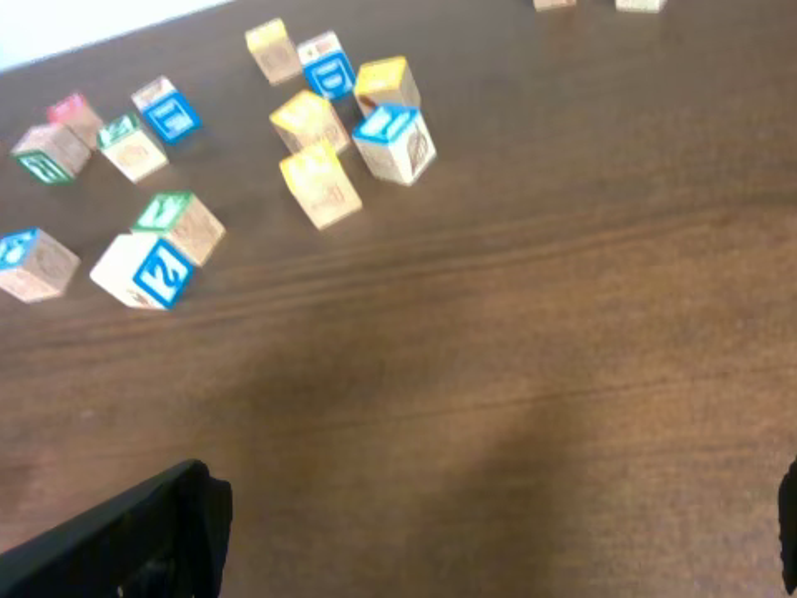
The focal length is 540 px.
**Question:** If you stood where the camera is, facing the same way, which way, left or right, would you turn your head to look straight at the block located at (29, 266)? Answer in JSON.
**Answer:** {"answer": "left"}

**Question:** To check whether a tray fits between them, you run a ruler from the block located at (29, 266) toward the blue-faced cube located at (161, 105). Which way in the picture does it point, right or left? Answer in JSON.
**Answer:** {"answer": "right"}

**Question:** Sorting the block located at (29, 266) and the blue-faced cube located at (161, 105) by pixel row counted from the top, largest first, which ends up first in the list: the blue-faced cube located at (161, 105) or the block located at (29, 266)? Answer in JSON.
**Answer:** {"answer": "the block"}

